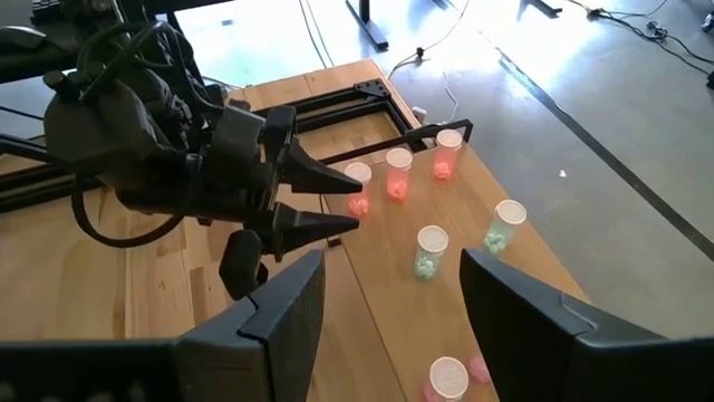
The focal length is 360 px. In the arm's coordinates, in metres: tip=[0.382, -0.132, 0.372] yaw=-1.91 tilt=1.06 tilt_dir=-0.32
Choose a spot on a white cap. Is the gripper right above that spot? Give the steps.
White cap: at (447, 373)
Going straight down, the gripper lands: below the image
Error right in the image ~ 0.044 m
Error up in the image ~ 0.014 m
Image right, in the arm's axes = (cos(yaw), sin(yaw)) = (cos(-1.91), sin(-1.91)) = (-0.333, -0.943)
Image up, in the arm's axes = (-sin(yaw), cos(yaw)) = (0.943, -0.333)
Move = error right * image right + error up * image up = 0.044 * (-0.333, -0.943) + 0.014 * (0.943, -0.333) = (-0.001, -0.046) m
Goal = tip + move = (0.382, -0.132) + (-0.001, -0.046) = (0.381, -0.178) m
Length of the move = sqrt((-0.001)**2 + (-0.046)**2) = 0.046 m
Lined up (within 0.02 m)? 0.046 >= 0.02, so no
